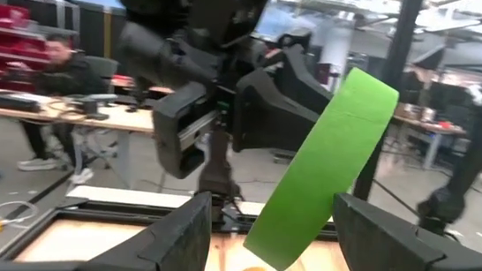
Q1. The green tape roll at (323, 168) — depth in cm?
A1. 11.3

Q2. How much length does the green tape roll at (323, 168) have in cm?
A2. 10.0

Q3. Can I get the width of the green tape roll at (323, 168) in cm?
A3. 2.5

